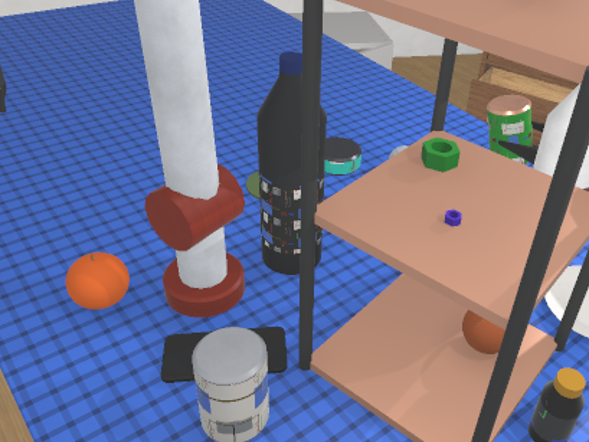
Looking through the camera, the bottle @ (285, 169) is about 776 mm away.
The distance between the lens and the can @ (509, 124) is 970 mm.
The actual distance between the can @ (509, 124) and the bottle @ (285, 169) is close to 425 mm.
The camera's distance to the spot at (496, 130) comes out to 991 mm.
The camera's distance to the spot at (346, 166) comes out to 1078 mm.
